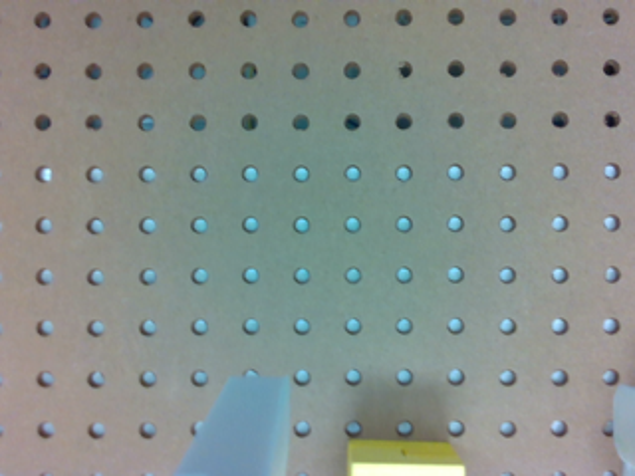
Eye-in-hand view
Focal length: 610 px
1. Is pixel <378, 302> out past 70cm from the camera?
no
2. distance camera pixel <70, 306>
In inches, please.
11.8in
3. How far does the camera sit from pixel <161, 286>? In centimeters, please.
29.9cm
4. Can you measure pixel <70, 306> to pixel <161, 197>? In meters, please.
0.069m
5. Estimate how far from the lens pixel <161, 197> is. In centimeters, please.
29.8cm
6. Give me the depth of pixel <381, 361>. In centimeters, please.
29.8cm
